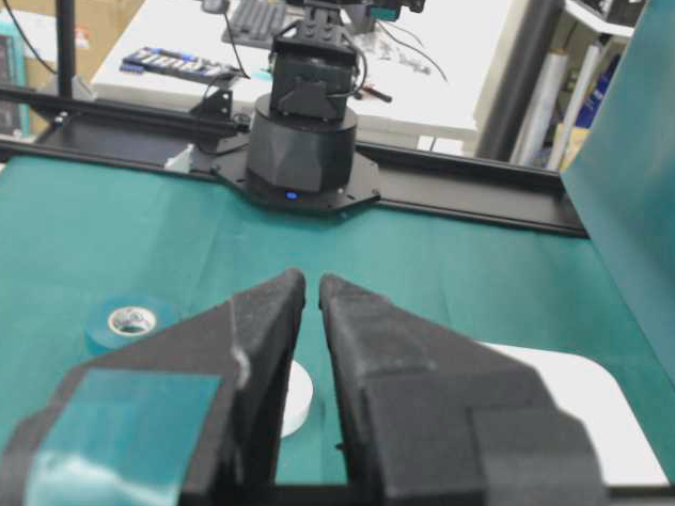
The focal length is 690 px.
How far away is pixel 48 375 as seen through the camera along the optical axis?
1.683 feet

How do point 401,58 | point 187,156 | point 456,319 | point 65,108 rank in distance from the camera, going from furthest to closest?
1. point 401,58
2. point 65,108
3. point 187,156
4. point 456,319

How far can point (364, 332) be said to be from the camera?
107mm

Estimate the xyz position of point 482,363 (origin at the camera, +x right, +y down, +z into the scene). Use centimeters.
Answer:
(1.9, 1.5, 9.2)

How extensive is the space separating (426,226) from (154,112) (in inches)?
16.25

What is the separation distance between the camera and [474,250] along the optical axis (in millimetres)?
811

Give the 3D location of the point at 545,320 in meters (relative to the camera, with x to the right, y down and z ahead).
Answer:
(0.212, 0.069, 0.706)

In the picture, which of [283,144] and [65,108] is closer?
[283,144]

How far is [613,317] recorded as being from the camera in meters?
0.735

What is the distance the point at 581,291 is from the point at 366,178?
29.8cm

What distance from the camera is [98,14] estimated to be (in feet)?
7.408

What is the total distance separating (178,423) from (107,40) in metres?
2.450

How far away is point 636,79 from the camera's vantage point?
82.9 cm

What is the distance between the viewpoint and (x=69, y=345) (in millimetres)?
545

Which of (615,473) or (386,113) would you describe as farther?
(386,113)

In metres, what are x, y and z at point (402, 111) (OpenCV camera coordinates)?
(0.162, -0.355, 1.740)

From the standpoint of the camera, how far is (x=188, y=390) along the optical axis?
0.272ft

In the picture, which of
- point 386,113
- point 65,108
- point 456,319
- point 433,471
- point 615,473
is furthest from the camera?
point 386,113

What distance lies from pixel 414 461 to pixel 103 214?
0.704 metres

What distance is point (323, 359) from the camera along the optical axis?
584 millimetres

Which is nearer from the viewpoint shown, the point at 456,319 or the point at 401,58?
the point at 456,319

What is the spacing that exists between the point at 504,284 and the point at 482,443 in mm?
696

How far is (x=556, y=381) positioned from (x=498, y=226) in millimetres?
343
